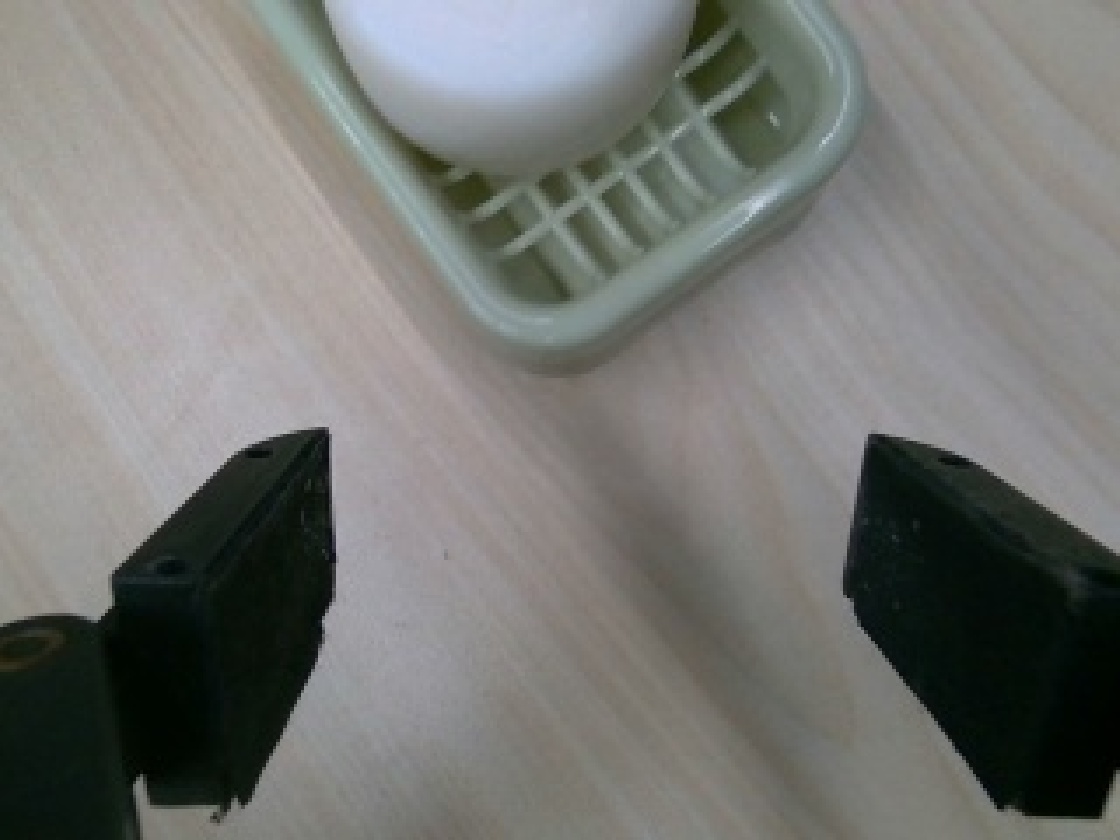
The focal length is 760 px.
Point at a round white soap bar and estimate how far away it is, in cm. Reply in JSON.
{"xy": [516, 82], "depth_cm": 12.0}
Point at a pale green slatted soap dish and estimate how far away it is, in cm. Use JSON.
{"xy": [565, 253], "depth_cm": 16.0}
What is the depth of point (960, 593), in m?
0.077
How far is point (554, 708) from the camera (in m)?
0.169
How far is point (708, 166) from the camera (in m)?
0.155
